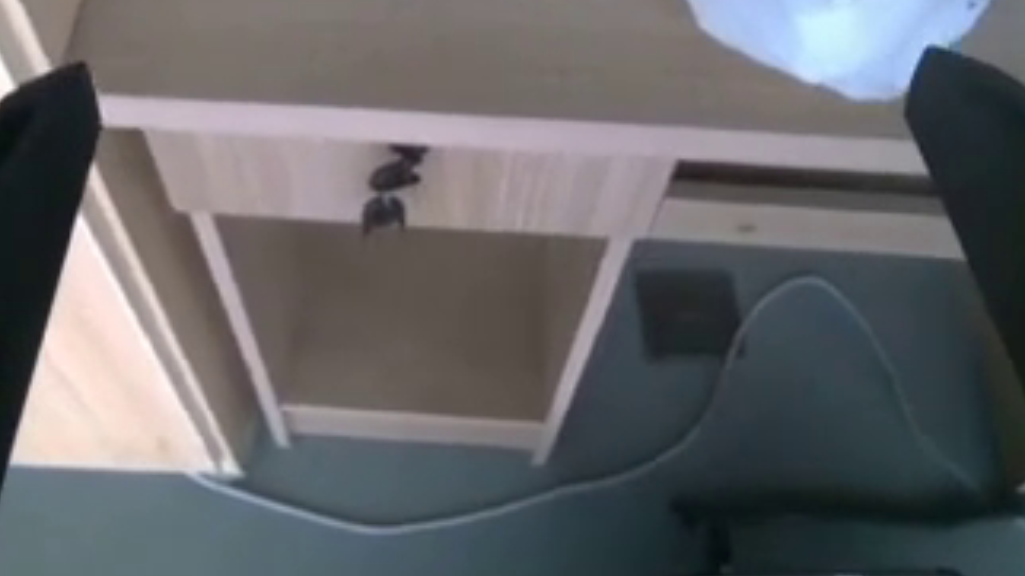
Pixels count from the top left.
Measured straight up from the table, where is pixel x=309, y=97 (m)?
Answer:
0.000m
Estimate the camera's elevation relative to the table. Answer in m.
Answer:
0.431m
